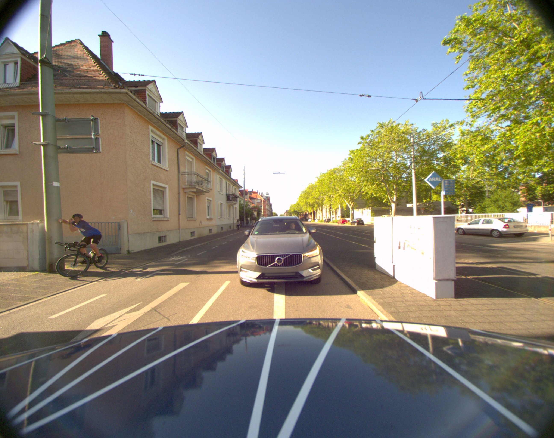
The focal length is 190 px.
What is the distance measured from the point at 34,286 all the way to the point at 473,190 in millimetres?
64492

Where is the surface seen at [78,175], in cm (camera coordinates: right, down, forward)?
(-946, -217, 921)

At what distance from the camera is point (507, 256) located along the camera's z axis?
700 centimetres

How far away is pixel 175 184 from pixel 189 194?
7.31ft

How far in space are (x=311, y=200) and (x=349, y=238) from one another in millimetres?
58871

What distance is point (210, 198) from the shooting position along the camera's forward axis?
2038 cm

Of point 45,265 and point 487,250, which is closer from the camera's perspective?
point 45,265

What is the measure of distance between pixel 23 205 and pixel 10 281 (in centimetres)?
648

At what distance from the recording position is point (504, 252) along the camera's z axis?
785 cm

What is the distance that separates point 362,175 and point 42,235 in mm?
29752

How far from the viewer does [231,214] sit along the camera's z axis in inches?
1147

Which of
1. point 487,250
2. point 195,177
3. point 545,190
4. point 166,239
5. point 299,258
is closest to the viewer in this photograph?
point 299,258

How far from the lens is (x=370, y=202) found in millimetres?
68139

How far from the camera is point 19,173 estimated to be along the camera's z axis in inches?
362

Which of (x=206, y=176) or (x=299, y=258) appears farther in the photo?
(x=206, y=176)

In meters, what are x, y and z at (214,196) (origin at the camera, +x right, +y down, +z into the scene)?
(-7.10, -2.70, 21.68)

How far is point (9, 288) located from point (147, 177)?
712 cm

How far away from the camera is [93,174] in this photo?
9.21 m

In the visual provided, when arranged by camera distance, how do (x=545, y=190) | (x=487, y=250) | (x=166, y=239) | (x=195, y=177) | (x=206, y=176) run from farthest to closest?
(x=545, y=190) > (x=206, y=176) > (x=195, y=177) > (x=166, y=239) > (x=487, y=250)

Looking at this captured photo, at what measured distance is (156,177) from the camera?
11.6m

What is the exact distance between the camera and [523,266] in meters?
5.67

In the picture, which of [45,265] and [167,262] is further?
[167,262]

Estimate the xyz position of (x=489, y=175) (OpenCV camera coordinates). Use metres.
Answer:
(39.13, -8.51, 36.04)
